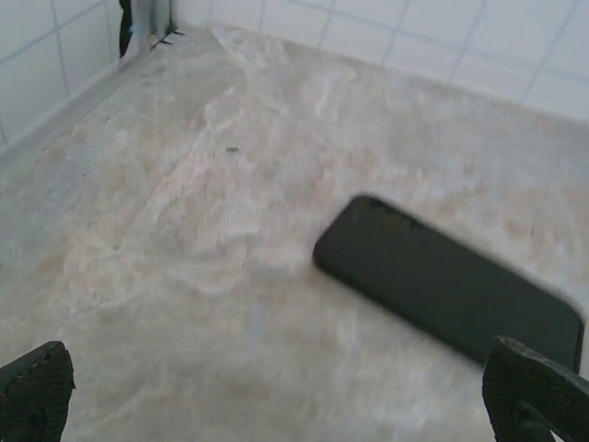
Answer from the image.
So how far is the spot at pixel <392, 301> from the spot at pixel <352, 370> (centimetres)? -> Straight line: 4.5cm.
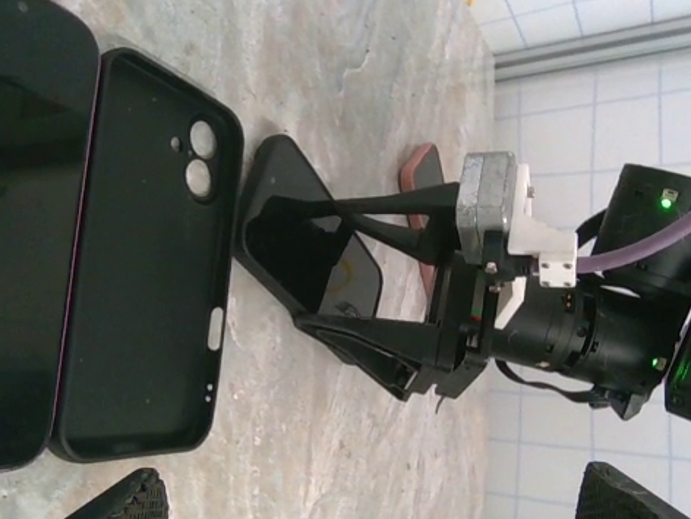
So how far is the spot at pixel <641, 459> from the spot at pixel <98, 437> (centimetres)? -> Straight line: 66.3cm.
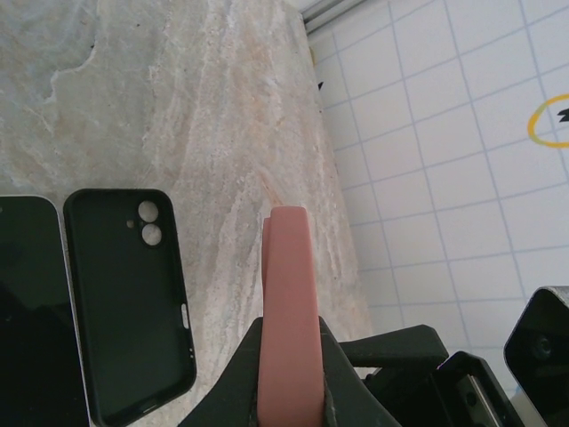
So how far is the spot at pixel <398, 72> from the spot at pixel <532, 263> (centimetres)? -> Straight line: 34.0cm.
